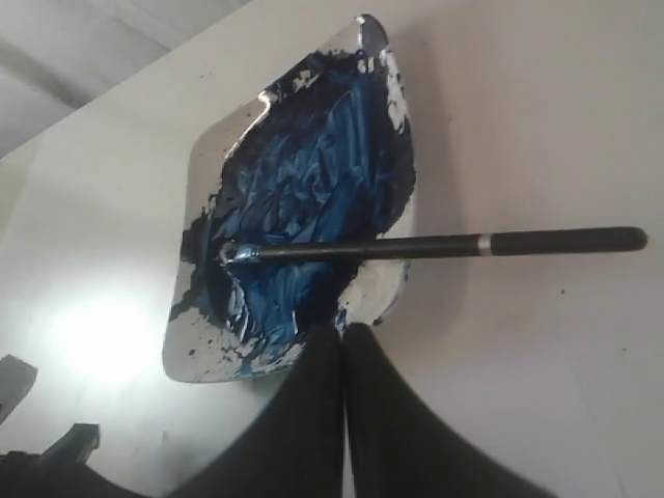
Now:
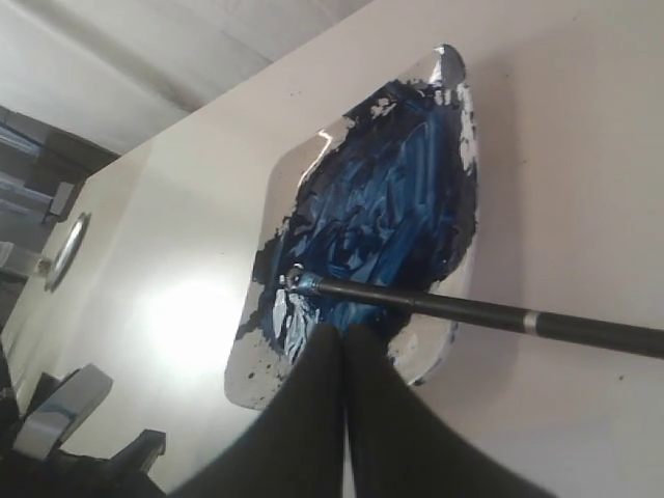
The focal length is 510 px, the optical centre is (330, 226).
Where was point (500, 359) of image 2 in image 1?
[446, 293]
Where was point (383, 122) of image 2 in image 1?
[306, 94]
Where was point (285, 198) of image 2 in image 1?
[209, 176]
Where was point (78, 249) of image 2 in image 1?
out of view
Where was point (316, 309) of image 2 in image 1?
[256, 280]
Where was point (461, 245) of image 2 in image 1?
[402, 195]
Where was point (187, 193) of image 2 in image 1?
[87, 188]
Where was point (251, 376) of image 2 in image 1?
[192, 352]
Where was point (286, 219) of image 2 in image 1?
[213, 197]
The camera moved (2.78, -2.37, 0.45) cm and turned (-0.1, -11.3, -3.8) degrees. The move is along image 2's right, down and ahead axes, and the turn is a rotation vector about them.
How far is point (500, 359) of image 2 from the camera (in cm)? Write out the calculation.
Same point in image 1: (446, 293)
Lens distortion: small
Without the rotation = (446, 293) rotated by (0.1, 11.3, 3.8) degrees = (553, 308)
Disparity in x = 553 - 500 = 53 px
Pixels from centre = 553 - 330 = 223 px
Depth = (focal length * move right - pixels from centre * move ahead) / disparity = (510 * 2.78 - 223 * 0.45) / 53 = (1417.8 - 100.35) / 53 = 1317.45 / 53 = 24.9 cm
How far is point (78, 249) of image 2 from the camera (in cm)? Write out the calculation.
Same point in image 1: out of view, so can't triangulate
Estimated depth ≈ 144.3 cm
